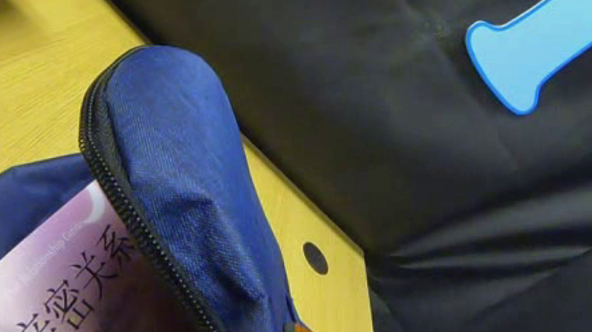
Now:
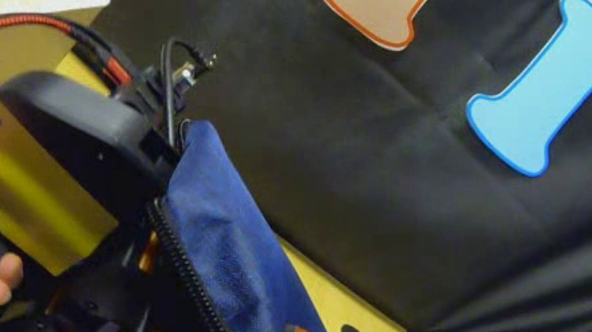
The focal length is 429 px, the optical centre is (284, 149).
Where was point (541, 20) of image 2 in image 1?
out of view
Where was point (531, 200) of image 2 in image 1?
[512, 138]
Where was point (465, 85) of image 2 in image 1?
[469, 9]
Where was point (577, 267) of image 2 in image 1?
[543, 213]
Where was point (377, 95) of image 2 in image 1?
[374, 3]
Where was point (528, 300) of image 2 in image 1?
[488, 238]
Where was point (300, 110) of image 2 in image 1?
[289, 11]
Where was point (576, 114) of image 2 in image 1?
[574, 62]
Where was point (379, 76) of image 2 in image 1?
out of view
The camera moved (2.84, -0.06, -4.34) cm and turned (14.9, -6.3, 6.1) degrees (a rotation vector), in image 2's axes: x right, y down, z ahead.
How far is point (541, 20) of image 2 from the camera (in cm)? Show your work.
Match in image 1: out of view, so can't triangulate
Estimated depth ≈ 48.0 cm
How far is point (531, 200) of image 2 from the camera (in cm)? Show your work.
Match in image 1: (512, 138)
Lens distortion: too large to triangulate
Estimated depth ≈ 55.0 cm
